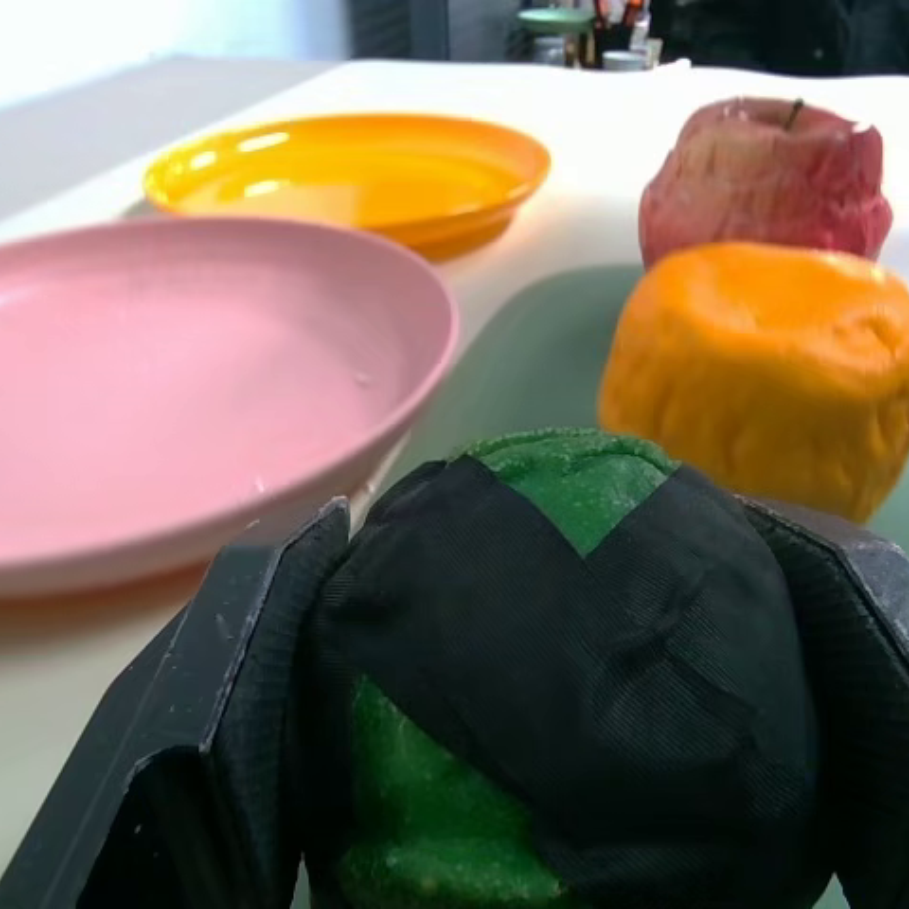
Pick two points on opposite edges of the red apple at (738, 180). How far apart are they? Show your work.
True size ~ 6.7 cm
Endpoints: (650, 184), (881, 176)
Apparent size = sqrt((881 - 650)**2 + (184 - 176)**2) = 231 px
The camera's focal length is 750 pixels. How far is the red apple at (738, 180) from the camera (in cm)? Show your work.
Depth = focal length * true size / apparent size = 750 * 6.7 / 231 = 21.8 cm
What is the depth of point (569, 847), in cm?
5.9
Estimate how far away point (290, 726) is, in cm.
7.1
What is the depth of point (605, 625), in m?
0.06
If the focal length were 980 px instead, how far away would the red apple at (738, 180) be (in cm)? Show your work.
Depth = focal length * true size / apparent size = 980 * 6.7 / 231 = 28.4 cm
